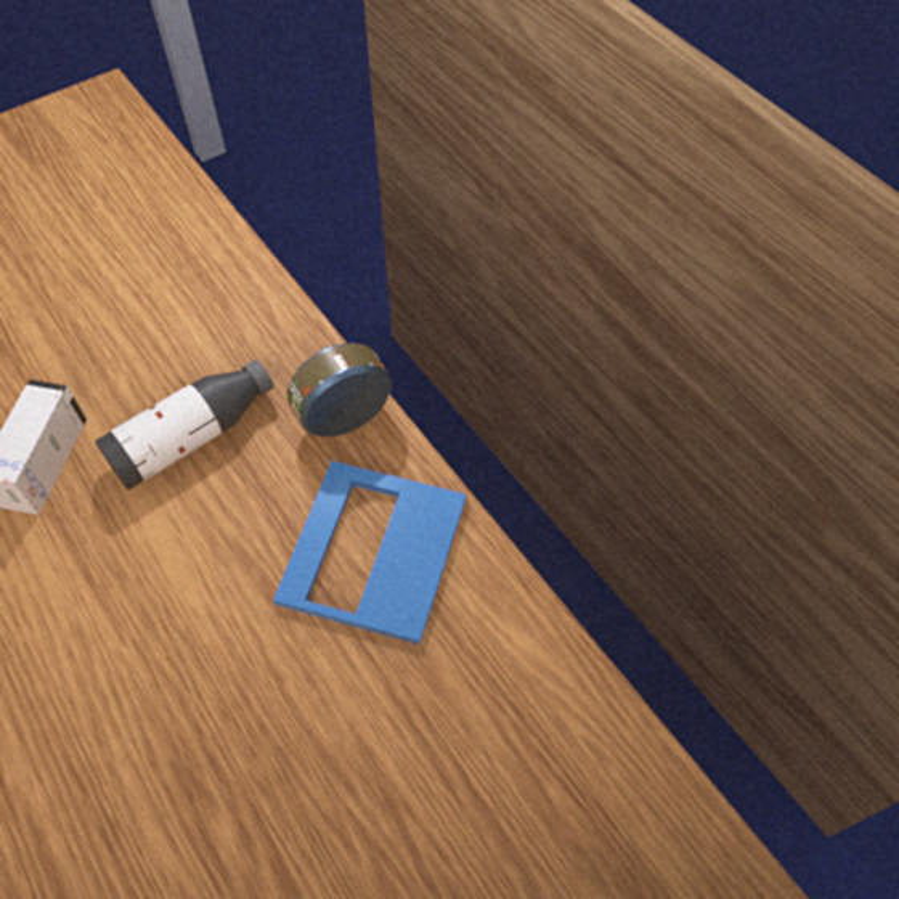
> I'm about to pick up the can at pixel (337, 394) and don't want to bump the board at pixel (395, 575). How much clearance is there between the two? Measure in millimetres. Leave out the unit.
23
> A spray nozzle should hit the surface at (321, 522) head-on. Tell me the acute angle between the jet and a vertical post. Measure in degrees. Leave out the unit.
0
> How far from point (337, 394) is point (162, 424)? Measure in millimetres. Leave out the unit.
147
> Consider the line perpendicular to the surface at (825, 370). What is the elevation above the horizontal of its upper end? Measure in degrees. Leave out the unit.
0
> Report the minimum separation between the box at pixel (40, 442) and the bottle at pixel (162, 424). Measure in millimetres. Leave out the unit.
34
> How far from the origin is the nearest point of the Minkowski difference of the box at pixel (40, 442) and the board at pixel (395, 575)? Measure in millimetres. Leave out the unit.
218
